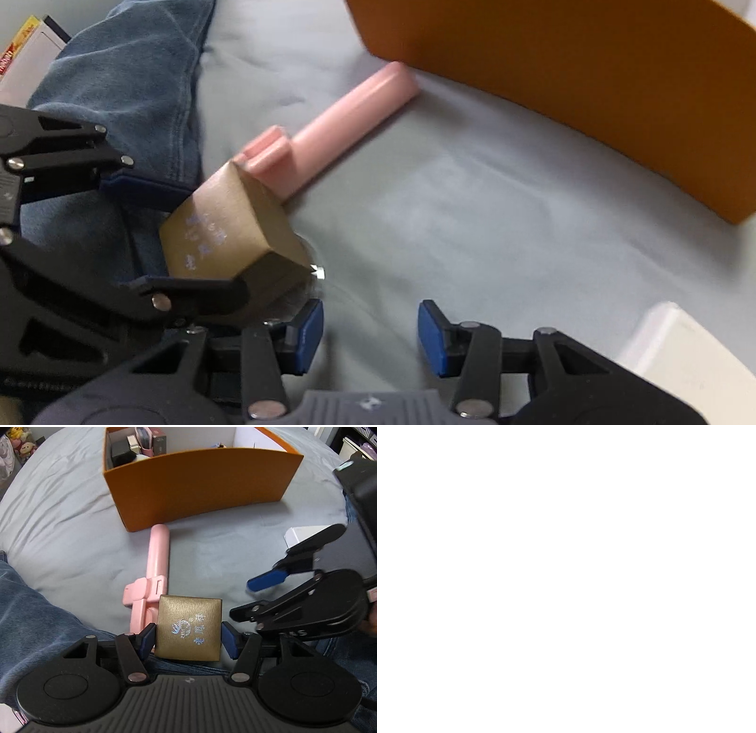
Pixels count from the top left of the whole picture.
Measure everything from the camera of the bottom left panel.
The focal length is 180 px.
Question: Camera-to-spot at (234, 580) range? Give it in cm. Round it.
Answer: The depth is 24 centimeters.

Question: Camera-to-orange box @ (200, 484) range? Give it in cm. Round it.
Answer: The depth is 21 centimeters.

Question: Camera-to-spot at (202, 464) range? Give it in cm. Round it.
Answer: The depth is 18 centimeters.

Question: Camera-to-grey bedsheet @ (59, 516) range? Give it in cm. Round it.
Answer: The depth is 26 centimeters.

